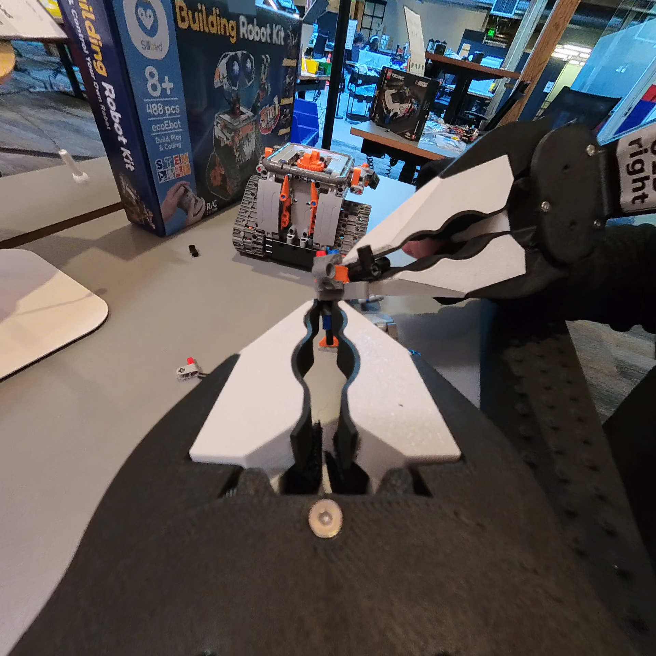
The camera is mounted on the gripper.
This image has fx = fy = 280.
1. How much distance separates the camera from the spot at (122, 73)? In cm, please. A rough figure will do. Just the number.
24
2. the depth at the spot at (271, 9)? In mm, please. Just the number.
351
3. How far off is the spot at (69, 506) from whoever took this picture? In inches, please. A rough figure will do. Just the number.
6
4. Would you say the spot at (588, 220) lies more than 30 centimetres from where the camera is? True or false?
false
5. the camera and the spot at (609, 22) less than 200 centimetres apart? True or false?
false
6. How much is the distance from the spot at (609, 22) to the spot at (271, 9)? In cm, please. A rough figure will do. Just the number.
722
